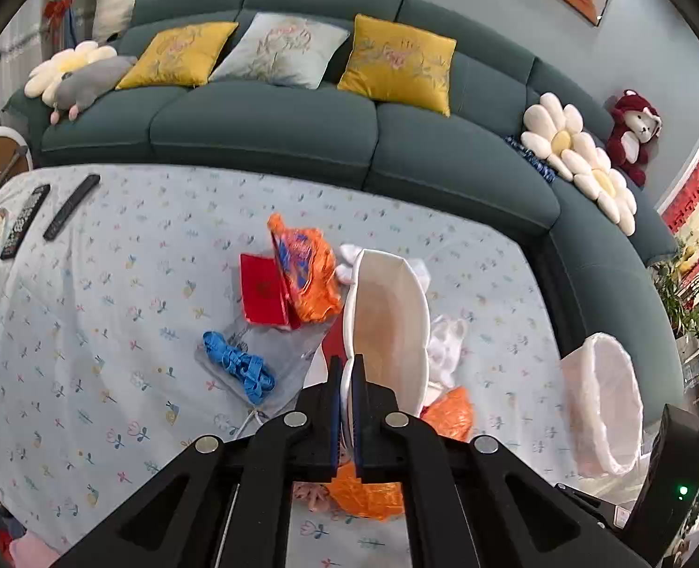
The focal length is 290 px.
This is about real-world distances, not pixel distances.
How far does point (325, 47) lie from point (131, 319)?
3.593 feet

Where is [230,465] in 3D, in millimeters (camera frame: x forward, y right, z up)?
(59, -31, -47)

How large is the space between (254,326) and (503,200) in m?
0.840

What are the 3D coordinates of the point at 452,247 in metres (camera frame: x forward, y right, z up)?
(0.421, 0.159, 0.056)

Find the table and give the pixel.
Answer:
(89,312)

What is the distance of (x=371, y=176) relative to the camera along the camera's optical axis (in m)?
0.785

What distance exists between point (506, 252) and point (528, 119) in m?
1.080

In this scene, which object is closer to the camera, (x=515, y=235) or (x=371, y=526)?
(x=371, y=526)

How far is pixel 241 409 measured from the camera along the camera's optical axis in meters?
0.226

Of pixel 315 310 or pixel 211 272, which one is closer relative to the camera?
pixel 315 310

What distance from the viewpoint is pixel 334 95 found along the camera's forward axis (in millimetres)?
824

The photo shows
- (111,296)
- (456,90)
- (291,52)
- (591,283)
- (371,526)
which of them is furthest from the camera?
(456,90)

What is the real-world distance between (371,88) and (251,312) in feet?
3.267

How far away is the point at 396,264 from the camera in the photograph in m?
0.151

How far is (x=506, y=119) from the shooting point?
1040 mm

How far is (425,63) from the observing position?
834 millimetres

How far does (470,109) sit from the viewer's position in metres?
1.019

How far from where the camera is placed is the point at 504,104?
1012 mm
